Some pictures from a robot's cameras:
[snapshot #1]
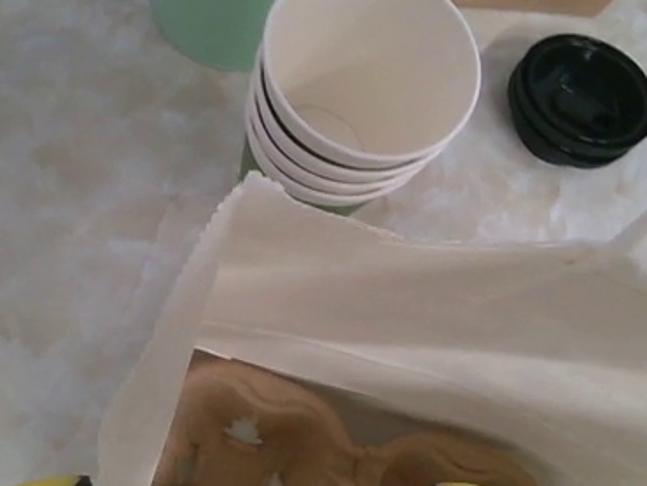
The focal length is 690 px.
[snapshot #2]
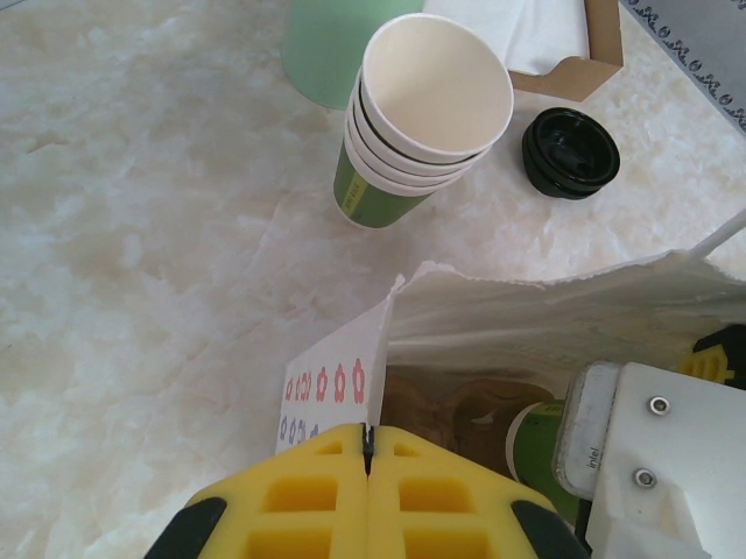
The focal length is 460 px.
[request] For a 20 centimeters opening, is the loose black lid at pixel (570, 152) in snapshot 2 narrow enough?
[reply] Yes.
